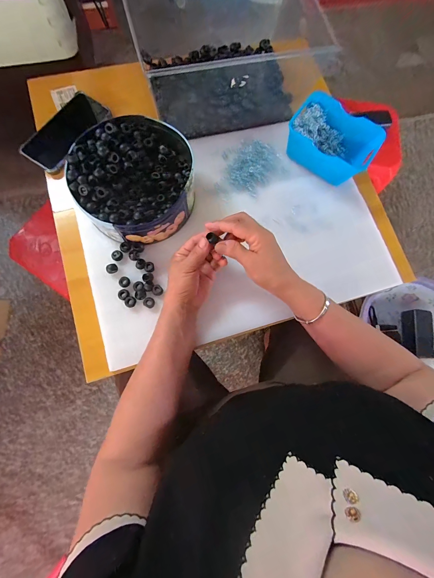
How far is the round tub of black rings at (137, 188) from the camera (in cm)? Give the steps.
Opposite edges: (64, 176), (193, 176)
Actual size ~ 20.8 cm
Apparent size = 193 - 64 = 129 px
Focal length ~ 250 px
Distance = focal length * actual size / apparent size = 250 * 20.8 / 129 = 40.3 cm
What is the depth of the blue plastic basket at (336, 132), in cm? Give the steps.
Opposite edges: (293, 115), (371, 163)
Actual size ~ 16.5 cm
Apparent size = sqrt((371 - 293)**2 + (163 - 115)**2) = 92 px
Distance = focal length * actual size / apparent size = 250 * 16.5 / 92 = 44.8 cm
